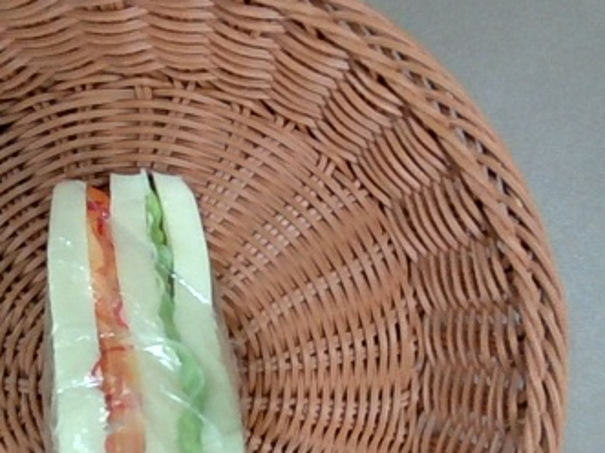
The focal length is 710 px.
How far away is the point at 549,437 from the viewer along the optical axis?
0.236 meters

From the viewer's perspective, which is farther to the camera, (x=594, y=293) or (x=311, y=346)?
(x=594, y=293)

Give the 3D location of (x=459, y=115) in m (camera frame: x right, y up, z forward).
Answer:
(0.047, 0.033, 0.222)

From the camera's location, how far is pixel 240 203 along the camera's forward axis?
0.258 m

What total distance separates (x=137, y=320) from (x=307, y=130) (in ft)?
0.327

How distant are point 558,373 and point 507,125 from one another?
97 millimetres

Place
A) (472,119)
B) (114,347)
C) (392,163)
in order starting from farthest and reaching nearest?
(392,163), (472,119), (114,347)

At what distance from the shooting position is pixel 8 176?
250mm

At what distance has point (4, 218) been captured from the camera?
250 mm

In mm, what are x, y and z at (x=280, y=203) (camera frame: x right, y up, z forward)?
(-8, 8, 259)

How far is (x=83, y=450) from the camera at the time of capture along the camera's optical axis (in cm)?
17.5

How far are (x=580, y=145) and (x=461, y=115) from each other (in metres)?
0.083

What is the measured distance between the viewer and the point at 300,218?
26.1 cm

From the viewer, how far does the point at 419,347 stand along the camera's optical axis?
0.898 feet

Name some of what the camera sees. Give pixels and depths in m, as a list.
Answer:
- basket (432, 280): 0.261 m
- sandwich (143, 406): 0.184 m

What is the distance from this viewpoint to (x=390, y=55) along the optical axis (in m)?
0.220

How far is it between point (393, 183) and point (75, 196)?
4.29 inches

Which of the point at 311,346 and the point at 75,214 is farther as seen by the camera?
the point at 311,346
